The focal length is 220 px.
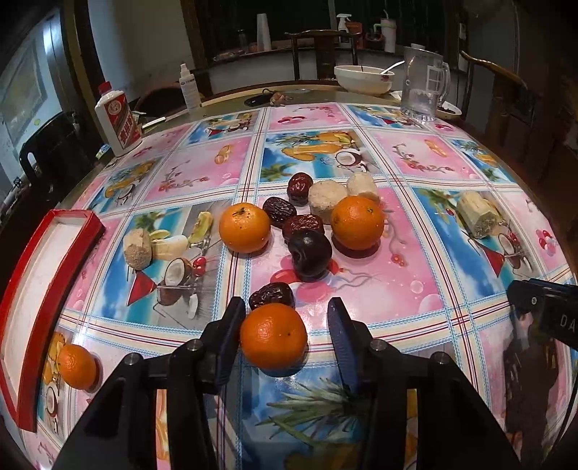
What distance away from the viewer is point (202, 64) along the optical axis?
1.045 m

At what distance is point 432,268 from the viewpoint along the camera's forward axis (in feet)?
0.440

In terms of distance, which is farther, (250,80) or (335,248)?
(250,80)

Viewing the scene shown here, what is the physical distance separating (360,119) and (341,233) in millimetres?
282

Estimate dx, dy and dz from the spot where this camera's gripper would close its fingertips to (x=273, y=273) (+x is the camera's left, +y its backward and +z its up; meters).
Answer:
(0.009, -0.017, 0.015)

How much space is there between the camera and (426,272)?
5.25 inches

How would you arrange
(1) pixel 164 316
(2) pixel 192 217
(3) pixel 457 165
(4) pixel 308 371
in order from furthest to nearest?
(3) pixel 457 165 → (2) pixel 192 217 → (1) pixel 164 316 → (4) pixel 308 371

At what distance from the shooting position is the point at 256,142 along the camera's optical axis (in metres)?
0.278

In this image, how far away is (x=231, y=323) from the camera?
3.67 inches

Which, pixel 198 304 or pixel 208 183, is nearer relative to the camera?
pixel 198 304

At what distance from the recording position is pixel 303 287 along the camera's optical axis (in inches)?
5.48

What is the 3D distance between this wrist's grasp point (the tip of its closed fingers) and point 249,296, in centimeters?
2.5

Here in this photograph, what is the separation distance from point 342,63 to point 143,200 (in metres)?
1.408

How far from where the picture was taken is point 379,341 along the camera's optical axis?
0.074 m

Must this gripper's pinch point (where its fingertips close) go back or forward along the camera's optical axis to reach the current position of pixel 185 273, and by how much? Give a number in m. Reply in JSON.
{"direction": "forward", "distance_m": 0.024}

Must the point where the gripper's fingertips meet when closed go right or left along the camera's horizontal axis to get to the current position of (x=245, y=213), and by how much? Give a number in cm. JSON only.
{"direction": "left", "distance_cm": 2.7}

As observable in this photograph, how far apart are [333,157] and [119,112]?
1.462 feet

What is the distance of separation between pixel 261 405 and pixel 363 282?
97 millimetres

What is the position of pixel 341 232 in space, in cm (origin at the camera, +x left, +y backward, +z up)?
(-3.5, -13.8, 0.8)

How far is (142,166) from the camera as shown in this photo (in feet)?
0.971

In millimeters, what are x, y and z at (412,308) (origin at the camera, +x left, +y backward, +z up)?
(-79, -120, -40)

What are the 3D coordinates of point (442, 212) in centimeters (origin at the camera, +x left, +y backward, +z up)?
(-14.4, -16.7, 2.9)

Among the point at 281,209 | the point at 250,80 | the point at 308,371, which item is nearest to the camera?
the point at 308,371

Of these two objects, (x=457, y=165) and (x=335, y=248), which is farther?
(x=457, y=165)

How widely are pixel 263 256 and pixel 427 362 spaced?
0.405 feet

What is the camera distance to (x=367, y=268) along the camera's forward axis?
143 millimetres
